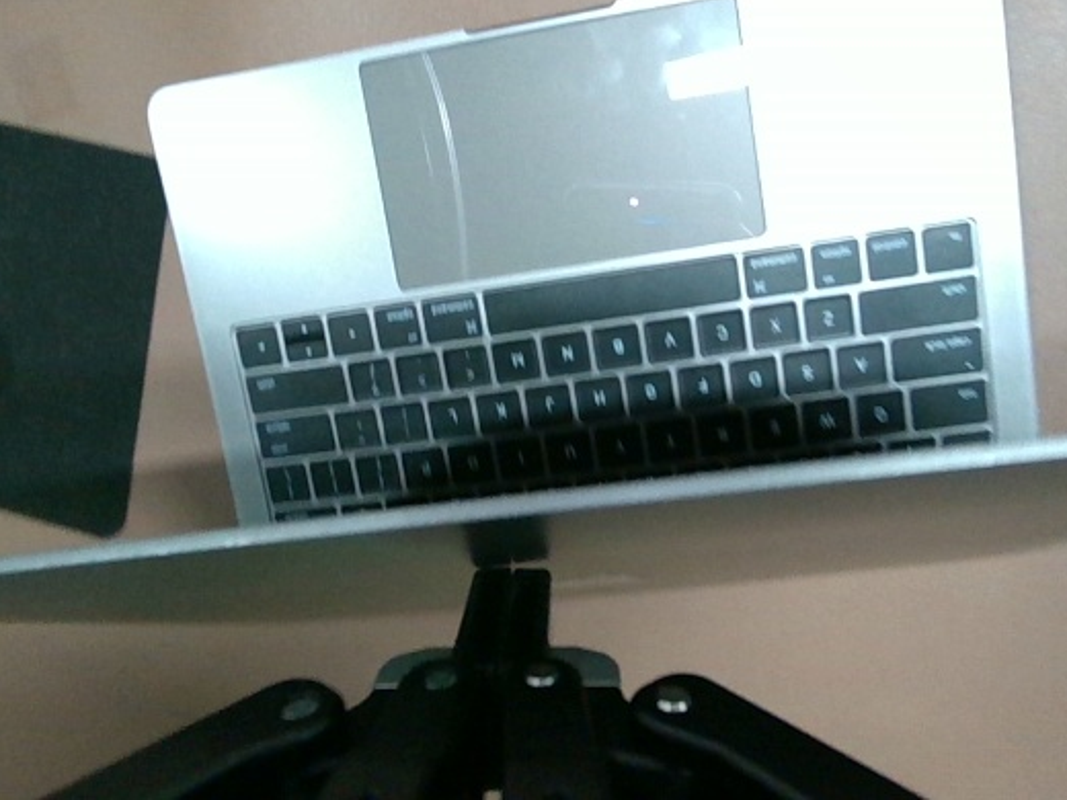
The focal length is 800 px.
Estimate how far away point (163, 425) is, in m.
0.323
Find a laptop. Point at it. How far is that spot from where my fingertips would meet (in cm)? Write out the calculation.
Where the fingertips would meet: at (512, 617), depth ~ 16.4 cm
Laptop: at (649, 245), depth ~ 28.4 cm
Ahead = object depth - fingertip depth = 28.4 - 16.4 = 12.0 cm
Right of the fingertips ~ 4.1 cm
Down from the fingertips ~ -8.8 cm
Distance = sqrt(ahead**2 + right**2 + down**2) = sqrt(12.0**2 + 4.1**2 + (-8.8)**2) = 15.4 cm
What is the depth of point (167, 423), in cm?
32.3
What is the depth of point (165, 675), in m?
0.339
